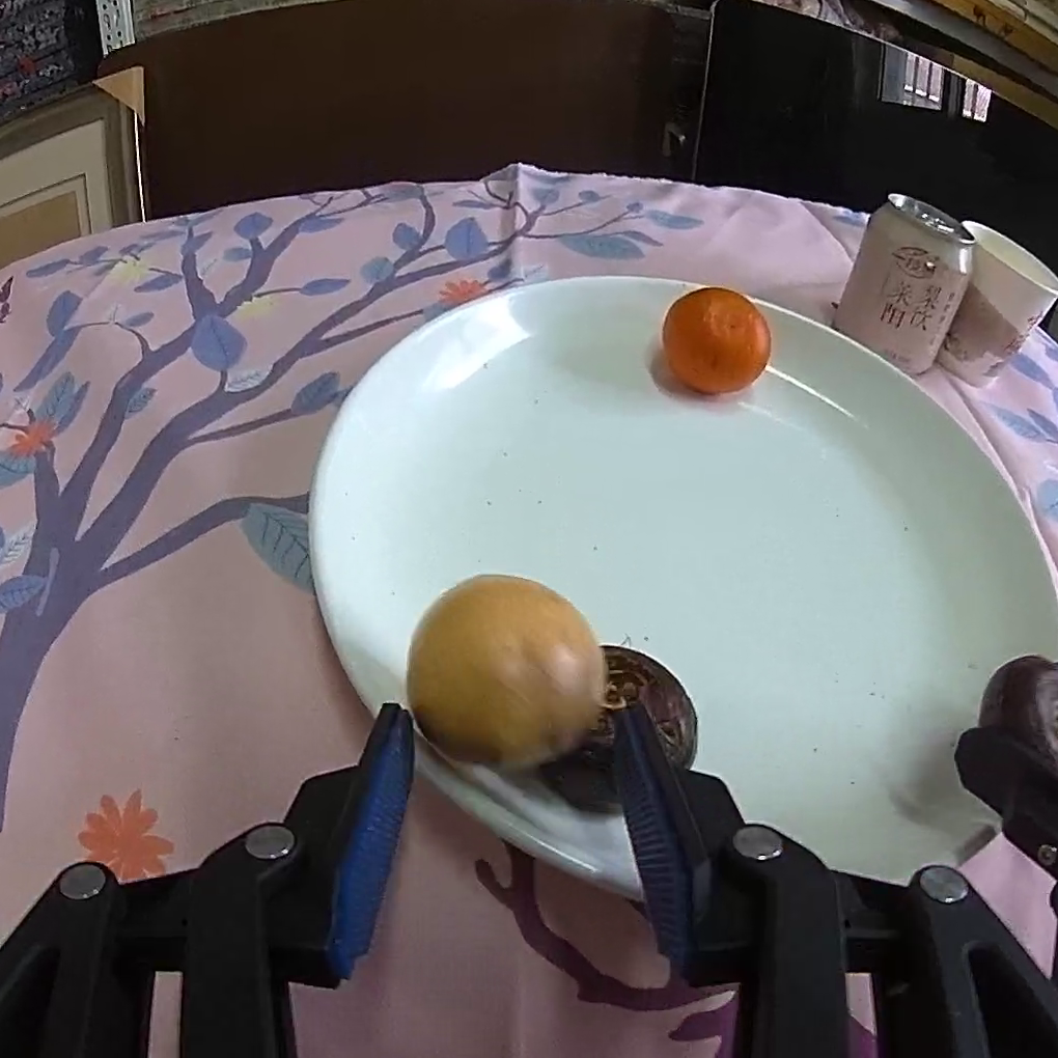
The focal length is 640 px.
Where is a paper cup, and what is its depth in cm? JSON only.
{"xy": [1009, 296], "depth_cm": 24.7}
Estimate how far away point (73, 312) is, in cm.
28.9
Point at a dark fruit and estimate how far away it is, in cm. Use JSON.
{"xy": [1032, 698], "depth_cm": 11.2}
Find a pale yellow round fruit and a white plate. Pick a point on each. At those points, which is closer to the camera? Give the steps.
Pale yellow round fruit: pixel (502, 657), depth ≈ 10.9 cm
White plate: pixel (808, 544), depth ≈ 21.2 cm
Depths: 10.9 < 21.2
Closer to the camera: pale yellow round fruit
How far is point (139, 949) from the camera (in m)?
0.06
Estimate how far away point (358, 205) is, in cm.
36.3
